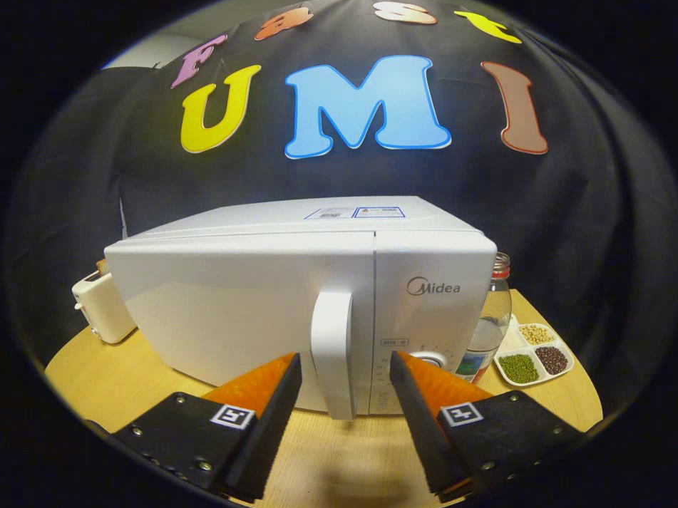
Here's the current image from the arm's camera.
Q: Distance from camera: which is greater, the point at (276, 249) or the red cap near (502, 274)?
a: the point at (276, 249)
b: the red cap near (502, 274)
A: b: the red cap near (502, 274)
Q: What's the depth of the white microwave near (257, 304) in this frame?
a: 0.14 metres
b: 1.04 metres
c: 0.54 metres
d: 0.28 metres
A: a: 0.14 metres
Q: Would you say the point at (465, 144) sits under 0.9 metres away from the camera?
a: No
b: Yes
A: b: Yes
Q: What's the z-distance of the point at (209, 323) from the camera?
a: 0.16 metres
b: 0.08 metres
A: a: 0.16 metres
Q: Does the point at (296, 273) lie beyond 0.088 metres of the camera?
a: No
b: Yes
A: b: Yes
